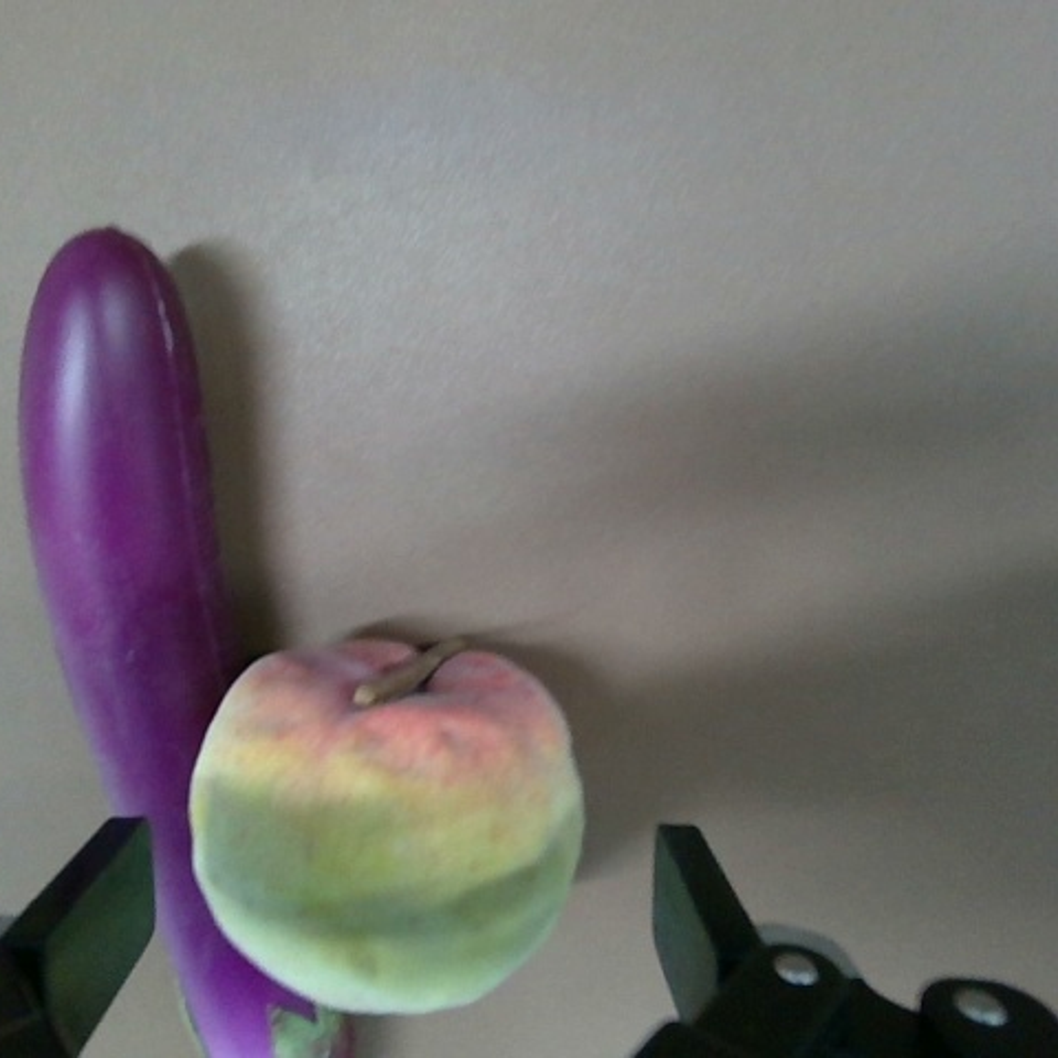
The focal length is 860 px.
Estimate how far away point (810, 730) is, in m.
0.192
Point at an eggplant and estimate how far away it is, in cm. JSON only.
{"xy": [115, 461], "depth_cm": 17.2}
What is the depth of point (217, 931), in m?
0.195
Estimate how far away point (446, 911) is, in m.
0.144
